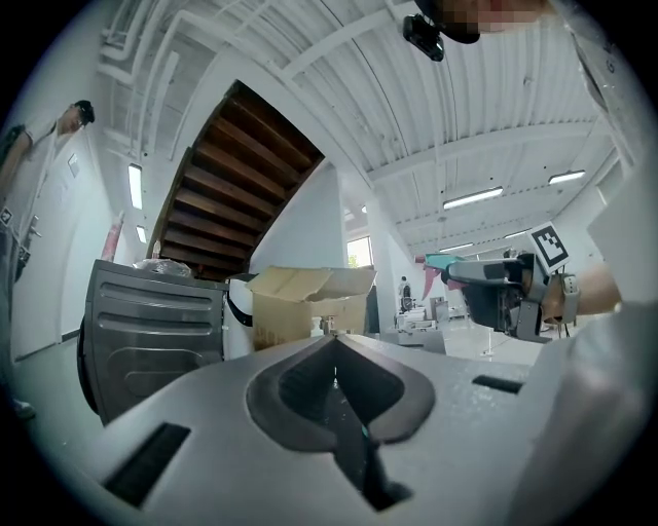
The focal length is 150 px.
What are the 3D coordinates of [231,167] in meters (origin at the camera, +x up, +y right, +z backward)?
(0.929, -0.989, -1.256)

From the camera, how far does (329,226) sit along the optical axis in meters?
1.560

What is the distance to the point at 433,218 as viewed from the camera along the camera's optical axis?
3.083 metres

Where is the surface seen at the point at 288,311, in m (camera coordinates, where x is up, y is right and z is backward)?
(-0.229, -0.192, -0.665)

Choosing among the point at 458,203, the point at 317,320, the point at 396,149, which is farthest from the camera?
the point at 458,203

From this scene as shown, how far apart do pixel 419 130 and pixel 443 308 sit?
5.892 m

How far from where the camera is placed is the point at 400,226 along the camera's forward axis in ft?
11.648

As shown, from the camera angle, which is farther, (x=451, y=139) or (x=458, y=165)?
(x=458, y=165)

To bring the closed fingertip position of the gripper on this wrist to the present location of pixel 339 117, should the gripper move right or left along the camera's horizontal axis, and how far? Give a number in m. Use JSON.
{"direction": "right", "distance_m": 0.084}

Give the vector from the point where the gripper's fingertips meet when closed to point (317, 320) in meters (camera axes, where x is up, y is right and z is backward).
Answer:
(-0.170, -0.061, -0.452)

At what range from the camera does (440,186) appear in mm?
2215

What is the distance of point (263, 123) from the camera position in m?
1.110

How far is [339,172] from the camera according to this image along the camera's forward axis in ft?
5.713

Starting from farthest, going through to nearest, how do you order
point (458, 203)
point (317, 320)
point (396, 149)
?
point (458, 203) > point (396, 149) > point (317, 320)

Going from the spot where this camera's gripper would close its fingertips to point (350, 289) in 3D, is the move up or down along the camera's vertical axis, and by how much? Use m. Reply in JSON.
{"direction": "down", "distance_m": 0.159}

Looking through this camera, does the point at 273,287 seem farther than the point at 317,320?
Yes

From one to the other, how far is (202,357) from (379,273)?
1933 mm

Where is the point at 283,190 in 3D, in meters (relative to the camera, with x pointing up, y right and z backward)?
(0.883, -0.598, -1.799)

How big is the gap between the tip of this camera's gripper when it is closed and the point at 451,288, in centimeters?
19.0

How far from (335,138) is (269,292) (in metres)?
1.565

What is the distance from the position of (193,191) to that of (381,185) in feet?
8.317

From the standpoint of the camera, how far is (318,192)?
5.812ft

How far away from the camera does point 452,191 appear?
7.704 ft

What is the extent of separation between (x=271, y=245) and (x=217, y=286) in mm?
1626

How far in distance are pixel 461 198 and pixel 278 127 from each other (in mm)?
2867

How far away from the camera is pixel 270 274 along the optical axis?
958mm
